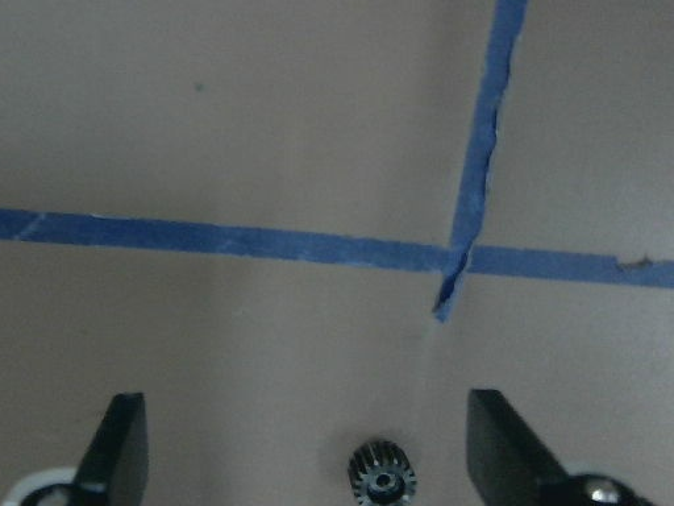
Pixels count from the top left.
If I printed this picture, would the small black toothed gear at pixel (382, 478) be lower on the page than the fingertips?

Yes.

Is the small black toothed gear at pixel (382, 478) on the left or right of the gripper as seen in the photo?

Right.

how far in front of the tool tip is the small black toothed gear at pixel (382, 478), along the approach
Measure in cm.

4.7 centimeters.

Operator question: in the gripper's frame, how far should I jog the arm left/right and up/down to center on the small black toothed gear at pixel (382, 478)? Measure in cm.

Right: 3.1 centimeters, down: 4.8 centimeters.

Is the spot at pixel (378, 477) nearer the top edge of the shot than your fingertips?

No.

